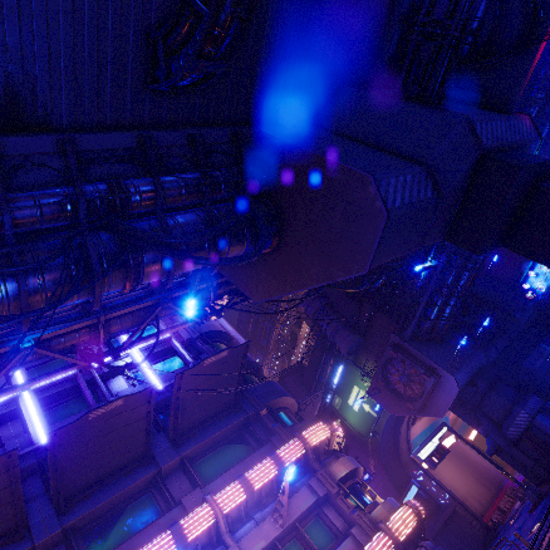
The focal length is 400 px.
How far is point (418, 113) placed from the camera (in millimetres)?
12806

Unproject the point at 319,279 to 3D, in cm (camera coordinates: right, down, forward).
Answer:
(123, 4, 1210)

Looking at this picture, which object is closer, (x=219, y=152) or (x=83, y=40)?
(x=83, y=40)

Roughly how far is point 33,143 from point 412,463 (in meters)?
53.4

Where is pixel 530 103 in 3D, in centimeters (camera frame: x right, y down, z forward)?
(1598, -1103, 2621)

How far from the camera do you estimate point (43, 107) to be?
7945mm

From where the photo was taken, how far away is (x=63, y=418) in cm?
1919

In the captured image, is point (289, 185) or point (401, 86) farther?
point (401, 86)

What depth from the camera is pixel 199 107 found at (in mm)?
10699

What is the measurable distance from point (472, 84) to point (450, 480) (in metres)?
48.8

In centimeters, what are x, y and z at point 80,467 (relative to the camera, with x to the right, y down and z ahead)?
(-744, 720, 1550)

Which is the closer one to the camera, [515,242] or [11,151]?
[11,151]

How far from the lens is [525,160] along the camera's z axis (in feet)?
41.5

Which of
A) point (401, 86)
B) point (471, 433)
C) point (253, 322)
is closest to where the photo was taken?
point (401, 86)

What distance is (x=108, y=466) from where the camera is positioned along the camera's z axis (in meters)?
16.6

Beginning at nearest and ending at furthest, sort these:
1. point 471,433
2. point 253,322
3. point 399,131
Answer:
point 399,131 → point 253,322 → point 471,433

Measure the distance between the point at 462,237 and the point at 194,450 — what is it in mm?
14394

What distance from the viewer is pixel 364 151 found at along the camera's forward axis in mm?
12228

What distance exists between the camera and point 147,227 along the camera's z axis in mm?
9835

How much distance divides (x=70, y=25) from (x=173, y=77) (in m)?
2.35

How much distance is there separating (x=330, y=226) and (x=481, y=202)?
4.99 metres

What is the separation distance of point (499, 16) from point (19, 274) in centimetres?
1715

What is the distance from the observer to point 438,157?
39.4 ft
